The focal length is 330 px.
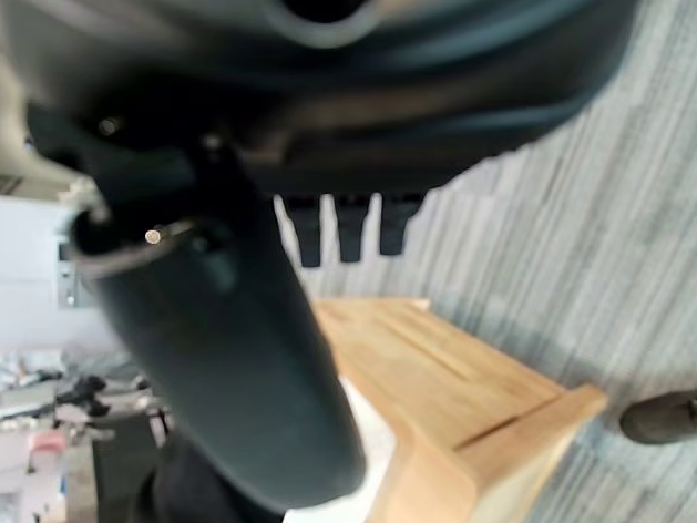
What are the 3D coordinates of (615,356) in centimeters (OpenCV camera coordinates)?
(42.7, 15.2, 53.0)

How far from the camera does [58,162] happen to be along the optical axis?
2.13 inches

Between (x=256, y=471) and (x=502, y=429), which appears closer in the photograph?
(x=256, y=471)

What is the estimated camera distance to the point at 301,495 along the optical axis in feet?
0.243

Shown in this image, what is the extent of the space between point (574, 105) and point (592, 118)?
663 millimetres

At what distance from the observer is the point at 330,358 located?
70 mm

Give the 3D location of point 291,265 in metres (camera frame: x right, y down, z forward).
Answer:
(-0.011, 0.001, 0.064)

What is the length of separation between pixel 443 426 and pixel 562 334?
1.208 ft

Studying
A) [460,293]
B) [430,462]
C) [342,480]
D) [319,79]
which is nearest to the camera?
[319,79]

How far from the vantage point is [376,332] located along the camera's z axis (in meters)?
0.542

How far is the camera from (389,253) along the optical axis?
5.98 inches

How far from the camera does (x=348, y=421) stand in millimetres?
76

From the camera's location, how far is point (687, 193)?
0.472 m

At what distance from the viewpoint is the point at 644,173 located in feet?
1.679

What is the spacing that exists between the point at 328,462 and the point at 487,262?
27.61 inches

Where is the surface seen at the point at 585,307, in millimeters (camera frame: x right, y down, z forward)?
(402, 78, 565)

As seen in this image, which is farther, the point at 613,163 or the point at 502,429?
the point at 613,163

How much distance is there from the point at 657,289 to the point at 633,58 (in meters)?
0.357

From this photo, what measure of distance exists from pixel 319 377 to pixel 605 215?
65.0 cm

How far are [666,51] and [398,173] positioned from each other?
26.84 inches

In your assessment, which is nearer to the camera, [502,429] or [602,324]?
[502,429]

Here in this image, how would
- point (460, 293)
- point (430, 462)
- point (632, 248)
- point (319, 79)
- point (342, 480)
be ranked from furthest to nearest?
point (460, 293) > point (632, 248) > point (430, 462) > point (342, 480) > point (319, 79)

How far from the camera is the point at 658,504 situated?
47.8cm
